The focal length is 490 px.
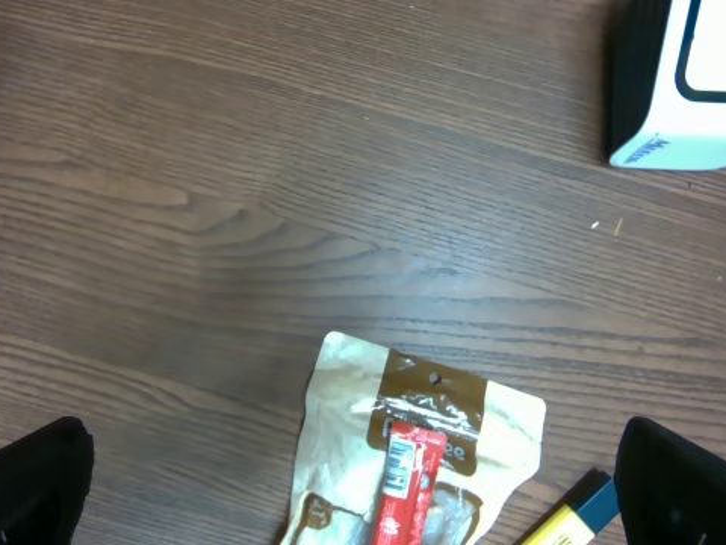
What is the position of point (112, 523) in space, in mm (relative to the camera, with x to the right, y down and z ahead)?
(-166, 166, 317)

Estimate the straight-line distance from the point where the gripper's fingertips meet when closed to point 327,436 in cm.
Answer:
22.8

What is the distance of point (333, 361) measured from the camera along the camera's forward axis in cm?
32.6

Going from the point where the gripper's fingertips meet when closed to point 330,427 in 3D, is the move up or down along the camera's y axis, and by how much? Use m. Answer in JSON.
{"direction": "down", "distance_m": 0.065}

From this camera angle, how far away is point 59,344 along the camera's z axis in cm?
32.1

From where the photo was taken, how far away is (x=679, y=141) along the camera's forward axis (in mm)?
295

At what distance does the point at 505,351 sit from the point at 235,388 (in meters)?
0.184

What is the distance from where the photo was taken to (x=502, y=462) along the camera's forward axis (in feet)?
1.029

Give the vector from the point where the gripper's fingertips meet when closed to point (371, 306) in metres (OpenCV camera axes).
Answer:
(0.009, -0.011, 0.237)

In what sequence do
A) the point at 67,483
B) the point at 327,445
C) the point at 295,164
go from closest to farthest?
the point at 67,483 < the point at 327,445 < the point at 295,164

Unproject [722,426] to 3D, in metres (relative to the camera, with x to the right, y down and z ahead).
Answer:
(0.247, 0.106, 0.341)

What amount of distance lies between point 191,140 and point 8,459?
0.293m

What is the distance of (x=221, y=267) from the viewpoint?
12.91 inches

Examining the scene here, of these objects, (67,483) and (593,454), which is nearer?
(67,483)

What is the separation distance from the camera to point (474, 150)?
340 mm

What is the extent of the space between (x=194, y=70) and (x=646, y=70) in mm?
287

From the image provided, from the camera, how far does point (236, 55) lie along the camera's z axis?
1.098 feet

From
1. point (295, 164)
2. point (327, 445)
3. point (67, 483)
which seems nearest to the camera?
point (67, 483)

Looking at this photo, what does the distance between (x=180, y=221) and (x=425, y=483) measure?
0.230 m

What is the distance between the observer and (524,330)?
13.24 inches

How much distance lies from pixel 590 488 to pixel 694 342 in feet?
0.405

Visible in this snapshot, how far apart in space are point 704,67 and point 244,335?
1.031 feet

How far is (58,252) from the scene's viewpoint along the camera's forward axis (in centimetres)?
32.3

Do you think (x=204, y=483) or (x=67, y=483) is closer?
(x=67, y=483)

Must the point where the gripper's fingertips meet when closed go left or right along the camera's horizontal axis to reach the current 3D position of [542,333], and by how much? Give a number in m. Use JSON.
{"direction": "right", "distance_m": 0.125}

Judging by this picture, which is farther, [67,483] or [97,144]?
[97,144]

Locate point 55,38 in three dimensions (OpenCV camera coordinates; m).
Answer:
(-0.212, -0.161, 0.329)
